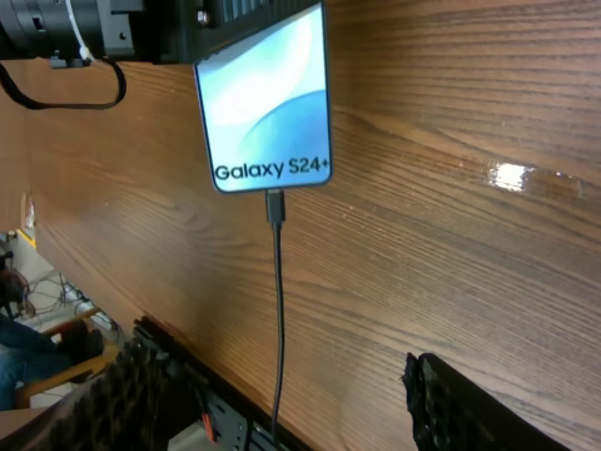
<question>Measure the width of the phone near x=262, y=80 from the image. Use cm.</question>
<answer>Best guess: 7 centimeters.</answer>
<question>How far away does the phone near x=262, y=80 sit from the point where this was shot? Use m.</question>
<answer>Estimated at 0.23 meters.</answer>
